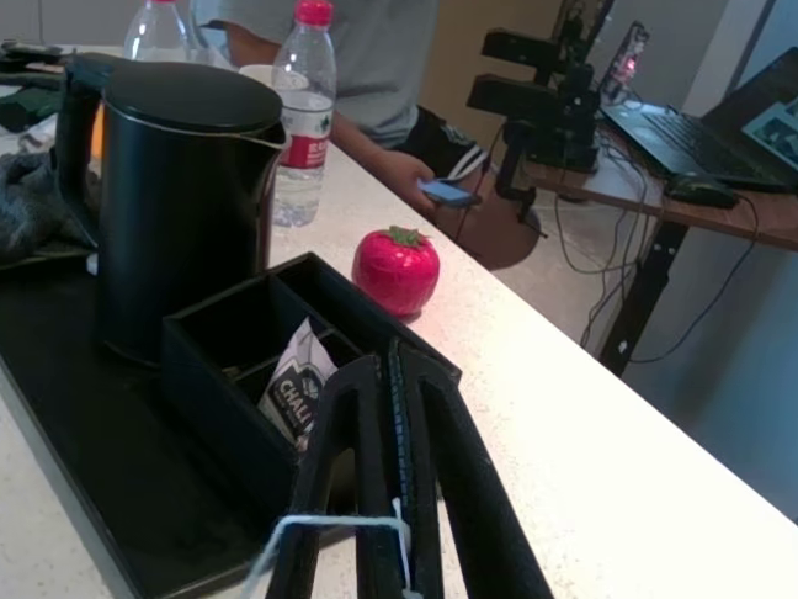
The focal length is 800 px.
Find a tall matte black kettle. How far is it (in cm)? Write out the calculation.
Location: (182, 210)
Edges: (138, 358), (179, 63)
Apparent span = sqrt((179 - 138)^2 + (358 - 63)^2) = 298 px
Real span: about 20.9 cm
Distance from the camera = focal length * real span / apparent span = 800 * 20.9 / 298 = 56.1 cm
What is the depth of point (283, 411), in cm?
48.3
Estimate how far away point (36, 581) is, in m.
0.430
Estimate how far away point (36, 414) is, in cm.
51.0
